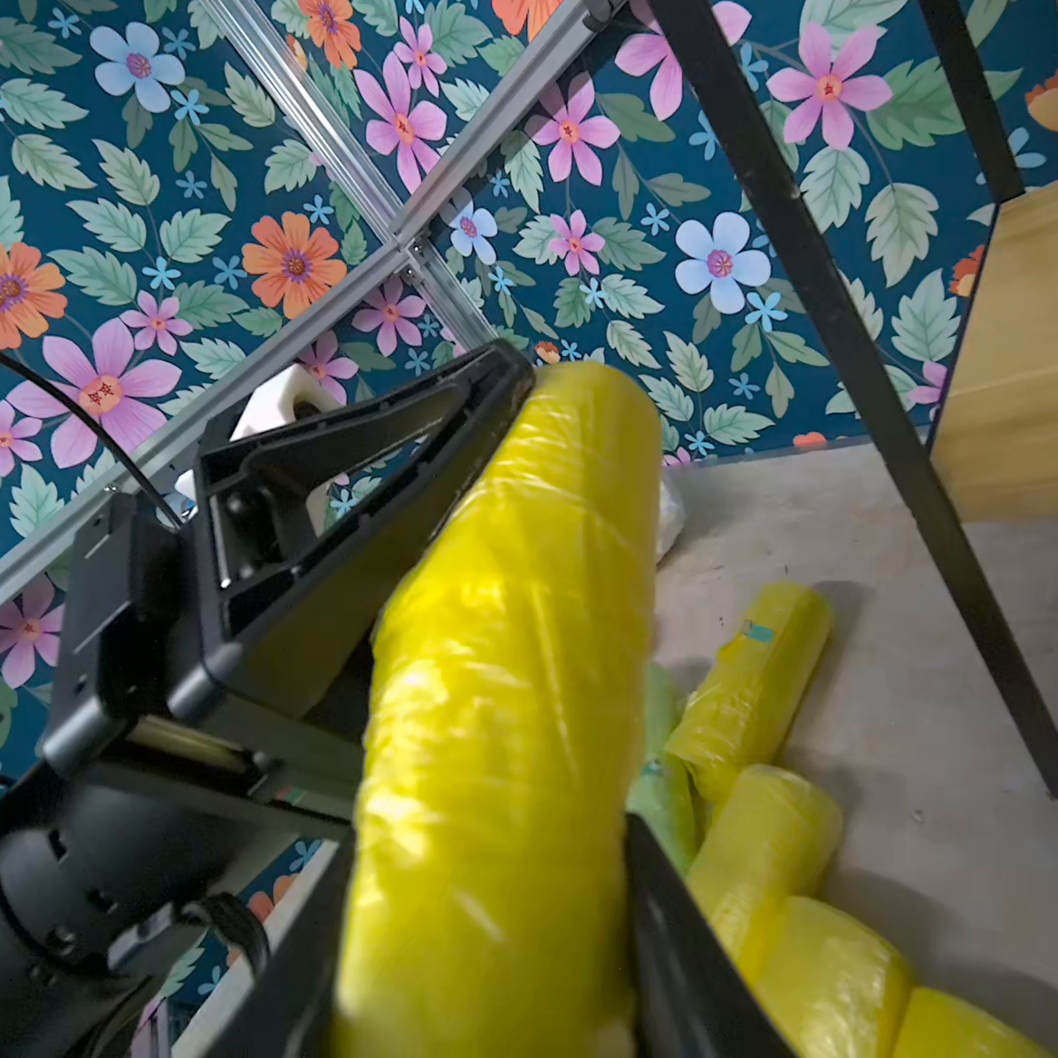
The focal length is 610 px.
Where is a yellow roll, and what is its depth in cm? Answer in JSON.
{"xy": [745, 701], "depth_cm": 35.7}
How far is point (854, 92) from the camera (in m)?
0.405
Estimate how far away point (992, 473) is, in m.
0.189
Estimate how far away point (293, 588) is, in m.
0.090
